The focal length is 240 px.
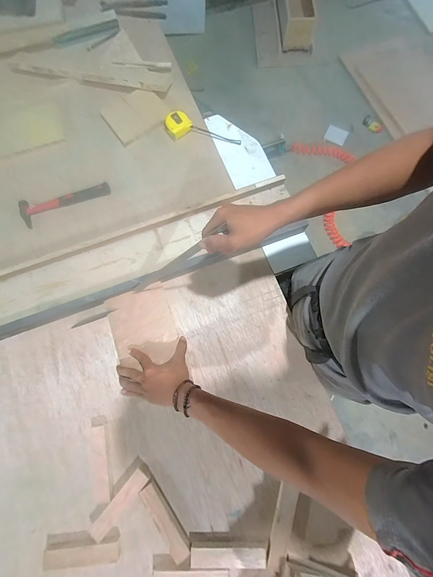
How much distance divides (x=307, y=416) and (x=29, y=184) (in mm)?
954

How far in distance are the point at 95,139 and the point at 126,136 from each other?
3.82 inches

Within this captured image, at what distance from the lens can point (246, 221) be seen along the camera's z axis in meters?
0.371

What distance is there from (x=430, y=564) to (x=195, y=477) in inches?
17.31

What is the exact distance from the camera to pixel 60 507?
50.6 cm

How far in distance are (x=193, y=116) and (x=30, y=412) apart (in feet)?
2.913

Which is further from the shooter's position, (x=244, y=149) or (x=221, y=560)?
(x=244, y=149)

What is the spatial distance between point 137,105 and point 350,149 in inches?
67.17

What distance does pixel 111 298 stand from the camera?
1.926ft

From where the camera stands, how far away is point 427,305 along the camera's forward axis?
8.67 inches

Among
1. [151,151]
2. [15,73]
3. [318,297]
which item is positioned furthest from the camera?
[15,73]

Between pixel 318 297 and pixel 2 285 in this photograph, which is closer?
pixel 318 297

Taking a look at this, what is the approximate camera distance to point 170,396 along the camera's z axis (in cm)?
46.7

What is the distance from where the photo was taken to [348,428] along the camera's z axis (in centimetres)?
148.1

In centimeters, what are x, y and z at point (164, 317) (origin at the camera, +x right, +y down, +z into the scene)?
(-12.4, 6.8, 57.7)

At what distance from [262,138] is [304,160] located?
380mm

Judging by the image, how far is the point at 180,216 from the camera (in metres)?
0.626

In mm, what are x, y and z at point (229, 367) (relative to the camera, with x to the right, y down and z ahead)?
(30, 182, 560)

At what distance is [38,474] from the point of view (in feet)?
1.689

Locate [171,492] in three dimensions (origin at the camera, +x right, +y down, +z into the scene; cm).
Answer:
(-9.3, 42.0, 50.1)

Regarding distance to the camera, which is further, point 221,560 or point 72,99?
point 72,99

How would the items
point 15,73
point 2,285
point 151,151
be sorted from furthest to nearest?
point 15,73 > point 151,151 > point 2,285

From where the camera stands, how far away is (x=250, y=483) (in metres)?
0.505
